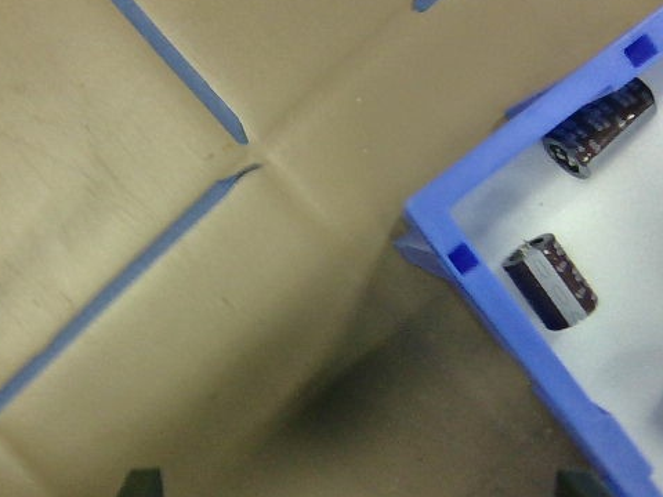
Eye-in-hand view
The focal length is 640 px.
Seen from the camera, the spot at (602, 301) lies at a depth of 375 millimeters.
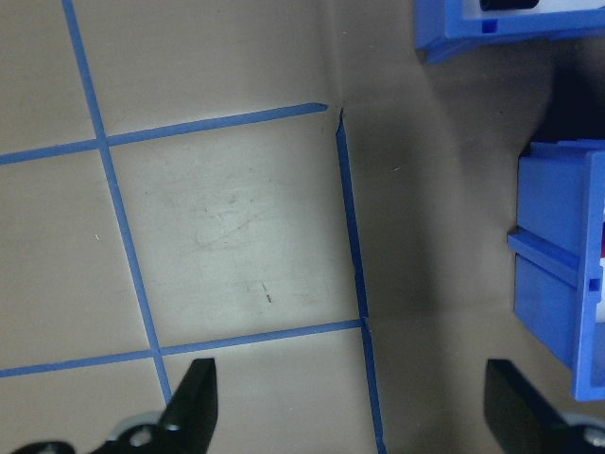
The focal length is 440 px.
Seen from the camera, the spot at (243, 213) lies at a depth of 462 millimeters.
